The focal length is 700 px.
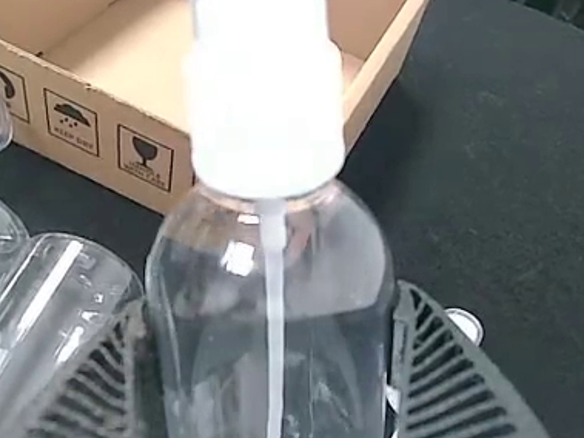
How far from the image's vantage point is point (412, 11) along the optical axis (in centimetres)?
29.6

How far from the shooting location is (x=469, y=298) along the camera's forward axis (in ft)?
0.869

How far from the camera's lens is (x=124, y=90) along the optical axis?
0.996 ft

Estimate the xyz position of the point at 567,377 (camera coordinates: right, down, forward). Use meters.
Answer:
(0.099, 0.056, 0.252)

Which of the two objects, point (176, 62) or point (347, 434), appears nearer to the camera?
point (347, 434)

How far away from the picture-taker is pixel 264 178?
10.1 centimetres

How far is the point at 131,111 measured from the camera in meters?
0.240

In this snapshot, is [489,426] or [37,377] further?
[37,377]

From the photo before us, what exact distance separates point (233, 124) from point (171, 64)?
235 mm

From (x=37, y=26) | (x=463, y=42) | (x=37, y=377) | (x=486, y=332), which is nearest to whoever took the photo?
(x=37, y=377)

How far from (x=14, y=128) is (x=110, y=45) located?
7.1 centimetres

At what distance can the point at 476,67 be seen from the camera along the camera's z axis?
35.5cm

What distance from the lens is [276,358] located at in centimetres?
11.0

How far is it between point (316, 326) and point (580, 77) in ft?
1.004

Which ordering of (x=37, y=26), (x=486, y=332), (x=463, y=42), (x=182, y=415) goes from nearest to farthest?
(x=182, y=415)
(x=486, y=332)
(x=37, y=26)
(x=463, y=42)

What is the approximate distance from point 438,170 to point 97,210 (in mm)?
143

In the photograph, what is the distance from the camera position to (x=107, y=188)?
271mm

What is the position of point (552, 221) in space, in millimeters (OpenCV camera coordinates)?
(111, 1, 296)

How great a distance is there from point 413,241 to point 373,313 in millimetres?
164

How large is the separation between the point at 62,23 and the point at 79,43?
1.1 centimetres

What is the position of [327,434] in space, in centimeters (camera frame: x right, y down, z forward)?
(0.6, 3.6, 12.0)

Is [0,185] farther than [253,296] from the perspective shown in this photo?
Yes

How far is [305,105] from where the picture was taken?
95mm
